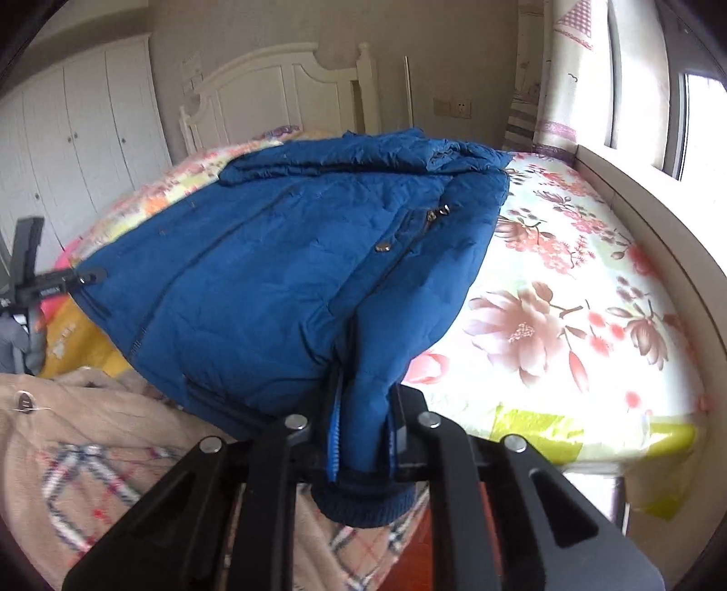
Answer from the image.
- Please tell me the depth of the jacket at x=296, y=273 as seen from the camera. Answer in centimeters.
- Approximately 19.0 centimetres
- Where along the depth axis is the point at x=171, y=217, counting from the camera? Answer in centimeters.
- Approximately 35.4 centimetres
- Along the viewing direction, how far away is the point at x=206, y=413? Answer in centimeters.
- Approximately 13.4 centimetres
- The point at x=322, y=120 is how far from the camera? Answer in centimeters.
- Approximately 126.2 centimetres
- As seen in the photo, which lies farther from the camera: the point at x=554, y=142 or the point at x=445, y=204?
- The point at x=554, y=142
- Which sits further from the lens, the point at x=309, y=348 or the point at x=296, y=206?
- The point at x=296, y=206
